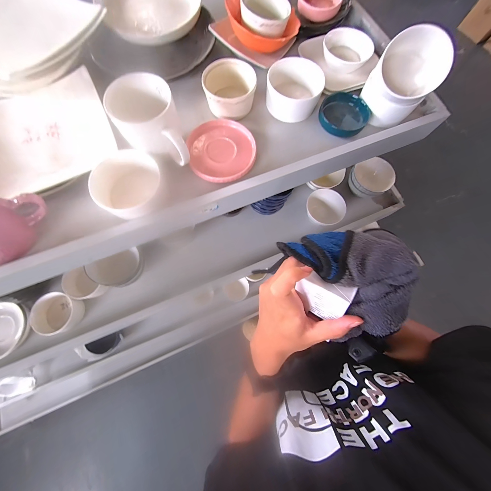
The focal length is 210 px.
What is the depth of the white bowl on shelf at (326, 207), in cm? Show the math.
Edge pixels: (306, 207), (346, 207)
Physical size: about 12.2 cm
Size in the image = 346 - 306 = 40 px
Distance = focal length * physical size / size in the image = 210 * 12.2 / 40 = 64.0 cm
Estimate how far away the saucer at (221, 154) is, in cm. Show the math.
Edge pixels: (187, 147), (256, 147)
Physical size: about 12.2 cm
Size in the image = 256 - 187 = 69 px
Distance = focal length * physical size / size in the image = 210 * 12.2 / 69 = 37.1 cm
